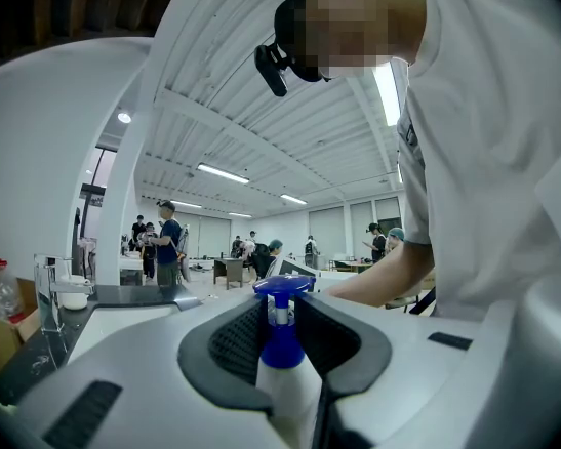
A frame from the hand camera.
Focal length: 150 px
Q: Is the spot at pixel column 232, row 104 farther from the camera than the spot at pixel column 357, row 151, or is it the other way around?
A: The spot at pixel column 357, row 151
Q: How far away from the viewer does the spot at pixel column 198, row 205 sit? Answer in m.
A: Approx. 4.15m
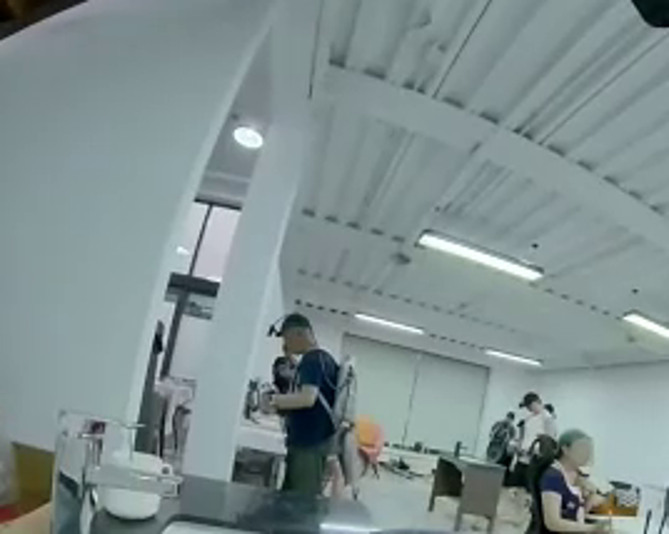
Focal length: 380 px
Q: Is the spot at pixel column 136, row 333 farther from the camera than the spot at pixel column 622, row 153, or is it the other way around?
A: The spot at pixel column 622, row 153
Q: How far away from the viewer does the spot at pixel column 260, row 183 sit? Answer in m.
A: Approx. 2.20m
